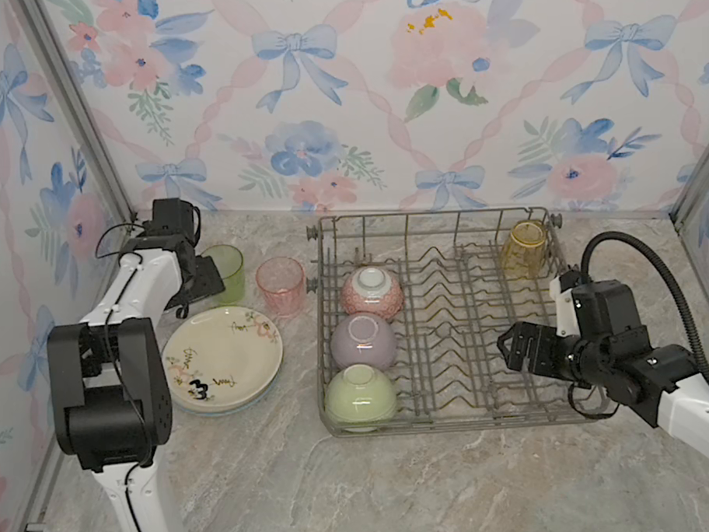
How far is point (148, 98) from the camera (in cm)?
105.6
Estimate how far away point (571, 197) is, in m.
1.24
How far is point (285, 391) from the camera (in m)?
0.97
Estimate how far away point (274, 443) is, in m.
0.91
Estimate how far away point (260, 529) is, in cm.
83.6
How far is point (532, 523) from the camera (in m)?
0.84
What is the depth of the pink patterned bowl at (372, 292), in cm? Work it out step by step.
Opposite edges: (342, 287), (401, 296)
Physical size ≈ 10.7 cm
Size in the image = √((401 - 342)² + (296 - 287)²) = 60 px
Focal length ≈ 580 px
Depth = focal length · physical size / size in the image = 580 · 10.7 / 60 = 103.4 cm
